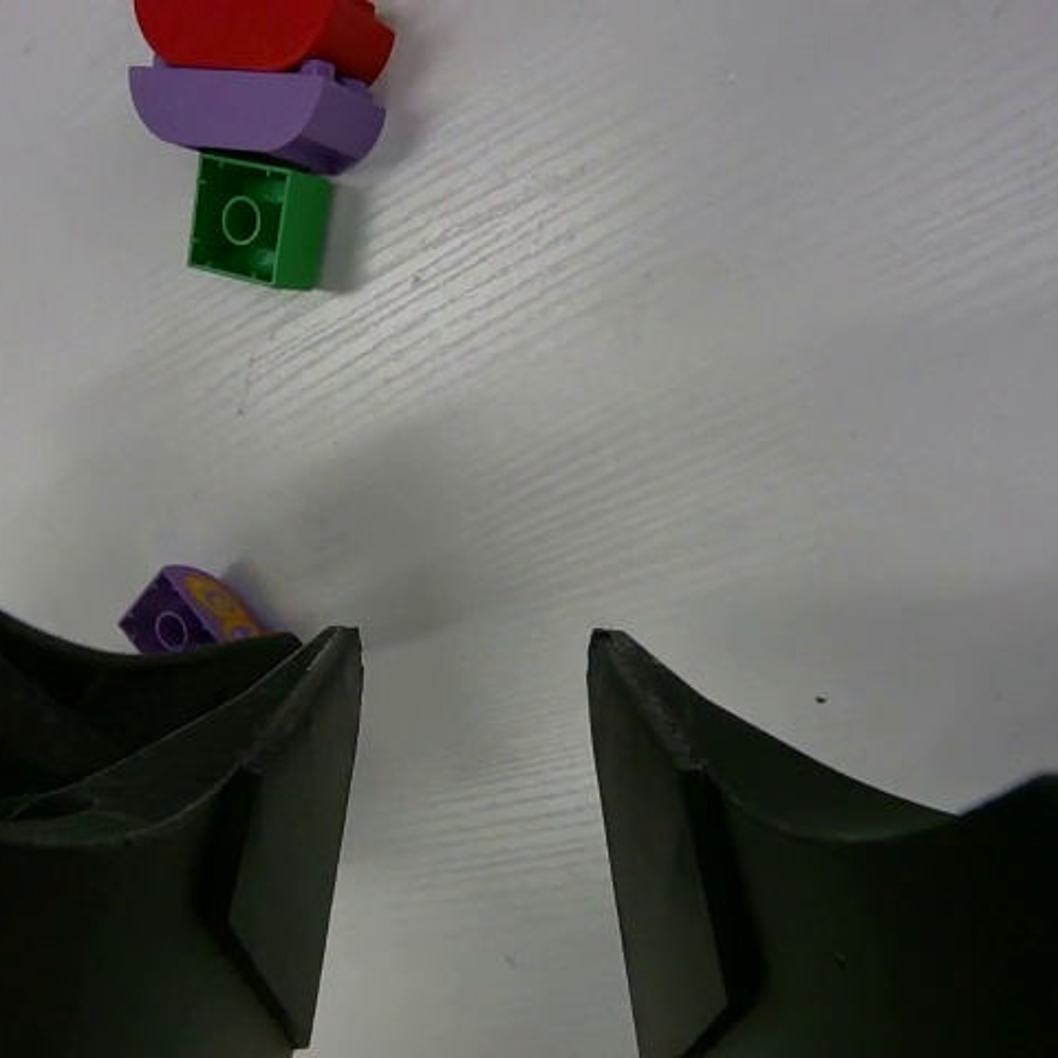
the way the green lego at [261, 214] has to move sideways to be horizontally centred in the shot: right.
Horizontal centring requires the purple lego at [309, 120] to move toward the right.
